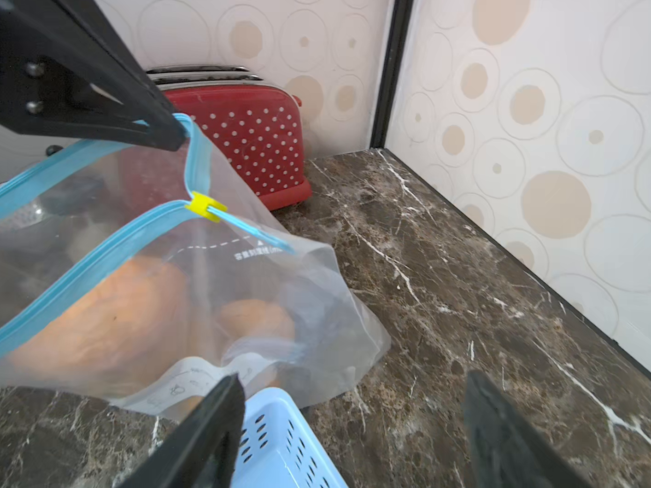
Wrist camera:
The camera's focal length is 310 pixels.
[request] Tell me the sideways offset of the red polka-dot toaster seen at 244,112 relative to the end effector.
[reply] 15.0 centimetres to the left
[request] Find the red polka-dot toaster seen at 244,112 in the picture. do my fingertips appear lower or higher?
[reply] Lower
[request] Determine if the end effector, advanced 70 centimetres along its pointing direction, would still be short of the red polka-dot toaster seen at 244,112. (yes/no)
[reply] No
